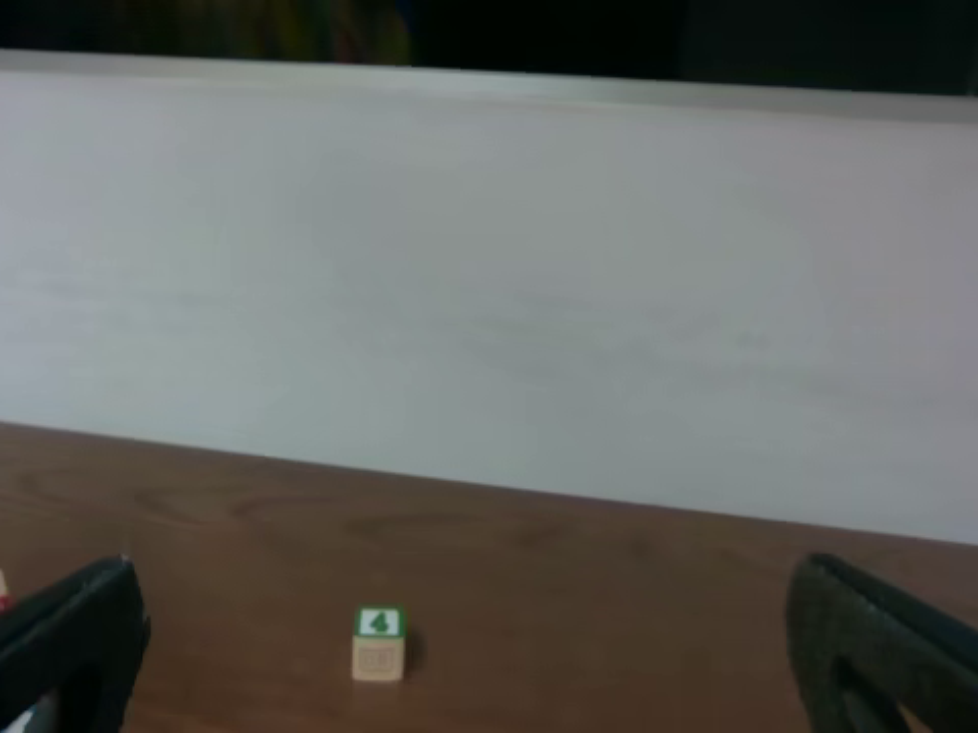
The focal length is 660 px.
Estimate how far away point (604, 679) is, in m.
0.40
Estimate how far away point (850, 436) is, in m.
0.60
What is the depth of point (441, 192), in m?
0.59
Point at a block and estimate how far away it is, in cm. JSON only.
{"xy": [382, 619], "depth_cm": 39.6}
